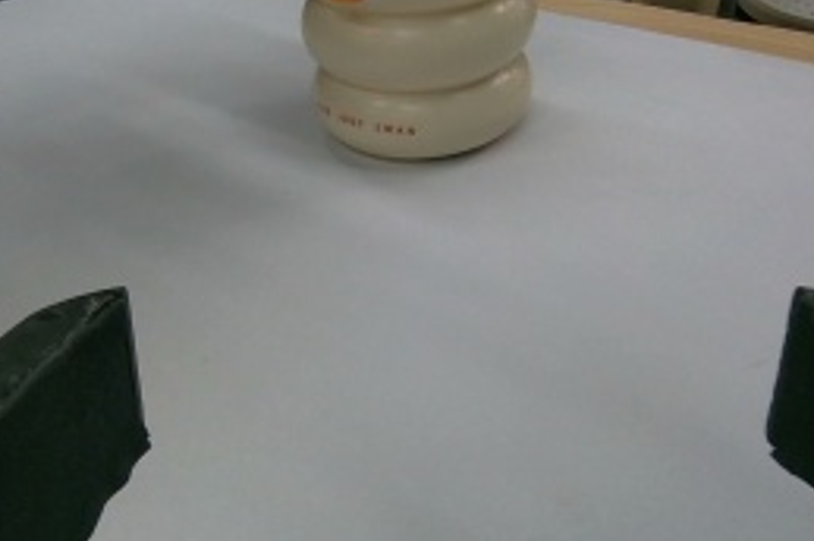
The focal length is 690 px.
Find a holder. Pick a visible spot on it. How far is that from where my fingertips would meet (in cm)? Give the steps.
Where the fingertips would meet: pixel (445, 310), depth ≈ 11.2 cm
Holder: pixel (419, 23), depth ≈ 26.3 cm
Forward = object depth - fingertip depth = 26.3 - 11.2 = 15.1 cm
Right of the fingertips ≈ 0.2 cm
Down from the fingertips ≈ -10.1 cm
Distance = √(forward² + right² + down²) = √(15.1² + 0.2² + (-10.1)²) = 18.2 cm
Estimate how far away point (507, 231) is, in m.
0.264
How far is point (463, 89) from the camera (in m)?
0.285
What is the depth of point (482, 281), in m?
0.242
